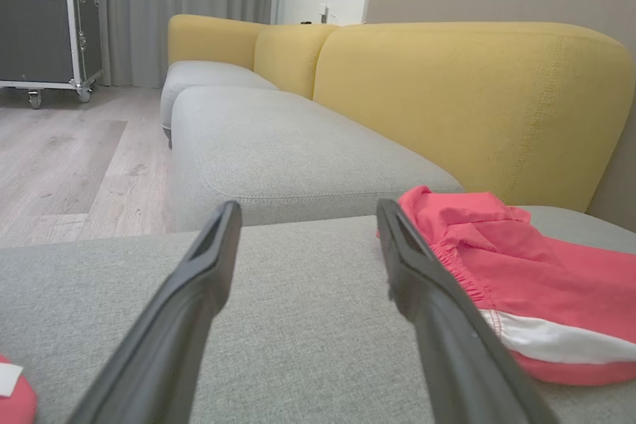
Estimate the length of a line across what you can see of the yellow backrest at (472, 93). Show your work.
Real size: about 39.2 cm
Endpoints: (463, 184), (480, 23)
Size in pixels = sqrt((480 - 463)^2 + (184 - 23)^2) = 162 px
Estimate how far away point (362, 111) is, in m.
1.216
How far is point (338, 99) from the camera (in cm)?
139.3
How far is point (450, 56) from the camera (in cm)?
84.5
